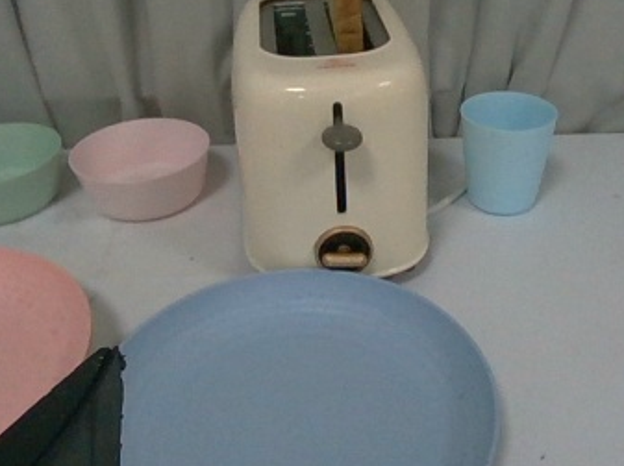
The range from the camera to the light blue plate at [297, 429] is 429 mm.
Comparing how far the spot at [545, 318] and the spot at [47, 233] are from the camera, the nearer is the spot at [545, 318].
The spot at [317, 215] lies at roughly 497 mm from the camera.
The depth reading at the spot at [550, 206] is 617 mm.
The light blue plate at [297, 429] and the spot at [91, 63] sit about 417 mm from each other.
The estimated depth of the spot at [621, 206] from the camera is 612 mm.
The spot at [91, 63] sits 680 mm from the camera.
